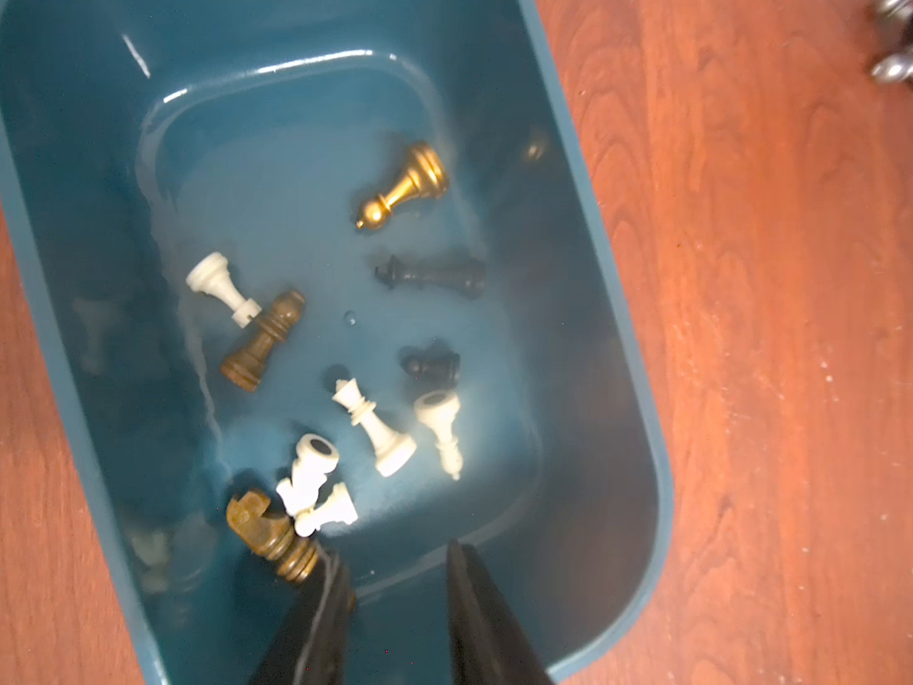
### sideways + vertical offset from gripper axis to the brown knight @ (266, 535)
Move 5.3 centimetres left and 5.5 centimetres down.

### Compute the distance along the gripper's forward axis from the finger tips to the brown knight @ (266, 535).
About 4.7 centimetres along the axis.

